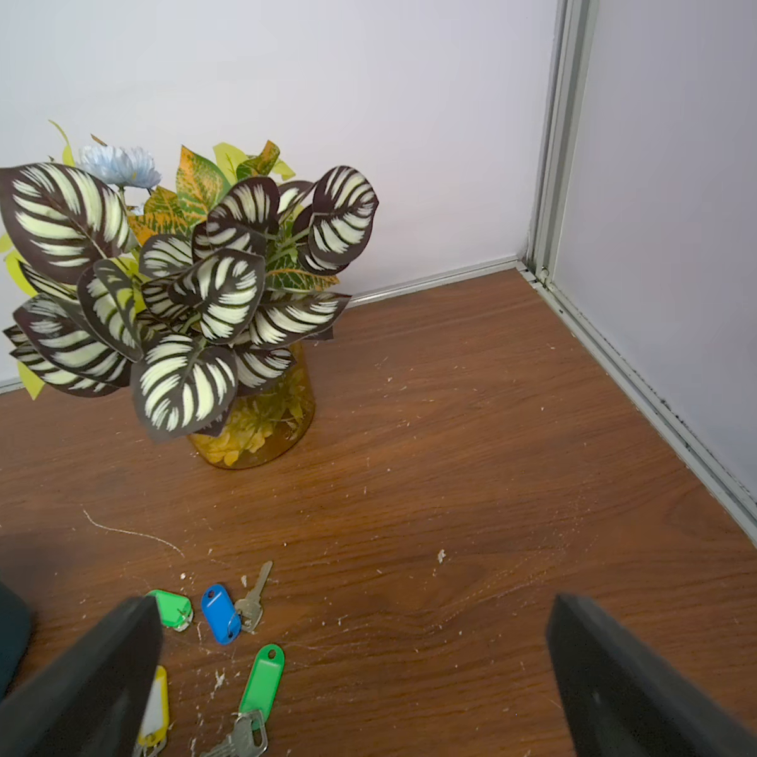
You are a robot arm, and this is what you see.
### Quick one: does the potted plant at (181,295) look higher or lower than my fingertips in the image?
higher

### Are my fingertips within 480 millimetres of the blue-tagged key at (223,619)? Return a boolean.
true

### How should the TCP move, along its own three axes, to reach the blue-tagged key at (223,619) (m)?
0.095 metres to the left; 0.224 metres down; 0.162 metres forward

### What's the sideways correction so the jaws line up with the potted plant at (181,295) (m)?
0.091 metres to the left

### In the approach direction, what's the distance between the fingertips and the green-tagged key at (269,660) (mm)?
about 133 millimetres

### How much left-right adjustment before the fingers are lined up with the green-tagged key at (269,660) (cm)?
5.4 centimetres to the left

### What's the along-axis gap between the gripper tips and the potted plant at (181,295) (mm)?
about 171 millimetres

